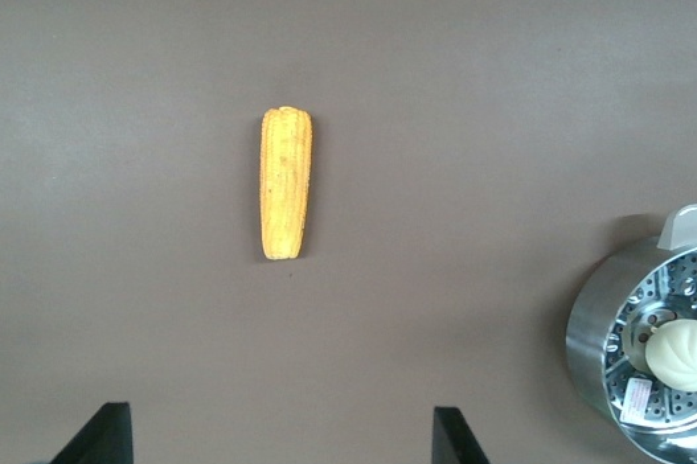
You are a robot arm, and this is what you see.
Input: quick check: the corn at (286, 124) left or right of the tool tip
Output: left
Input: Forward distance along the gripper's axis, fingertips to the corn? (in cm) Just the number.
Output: 35.9
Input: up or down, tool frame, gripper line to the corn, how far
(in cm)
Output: up by 12.5
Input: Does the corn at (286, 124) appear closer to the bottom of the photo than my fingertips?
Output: no
